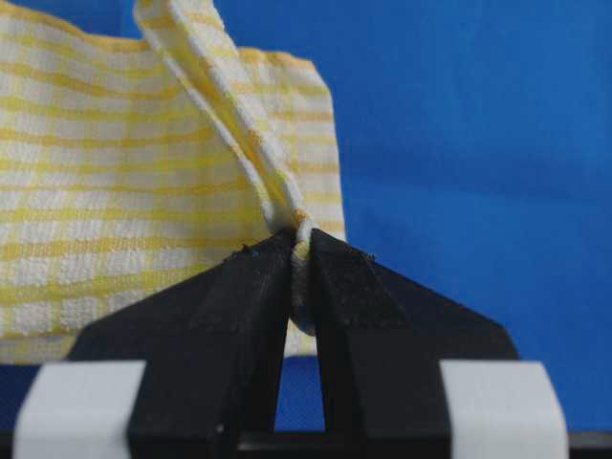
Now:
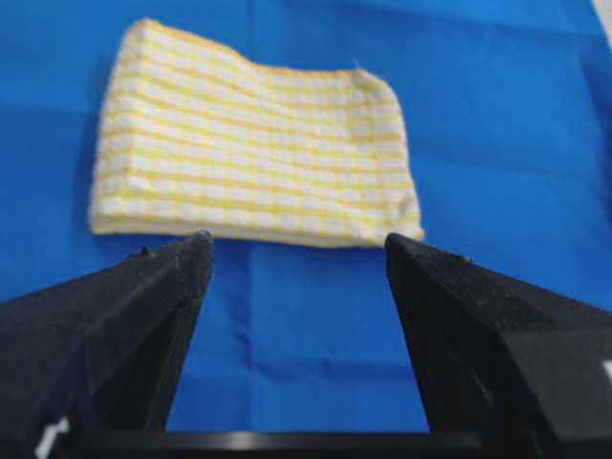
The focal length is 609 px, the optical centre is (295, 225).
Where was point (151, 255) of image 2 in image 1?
on the gripper
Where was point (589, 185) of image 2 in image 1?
out of view
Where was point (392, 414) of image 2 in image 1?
out of view
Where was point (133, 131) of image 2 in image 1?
out of view
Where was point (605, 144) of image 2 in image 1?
out of view
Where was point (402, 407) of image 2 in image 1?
out of view
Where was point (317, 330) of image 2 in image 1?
out of view
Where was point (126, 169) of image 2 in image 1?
out of view
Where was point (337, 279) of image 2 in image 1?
hidden
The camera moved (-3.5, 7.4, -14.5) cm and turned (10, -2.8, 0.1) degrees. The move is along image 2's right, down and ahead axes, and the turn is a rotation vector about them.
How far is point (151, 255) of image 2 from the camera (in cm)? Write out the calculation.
Match in image 1: it moves with the camera, so can't triangulate
Depth ≈ 13.7 cm
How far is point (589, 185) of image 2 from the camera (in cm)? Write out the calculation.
Match in image 1: out of view, so can't triangulate
Depth ≈ 42.2 cm
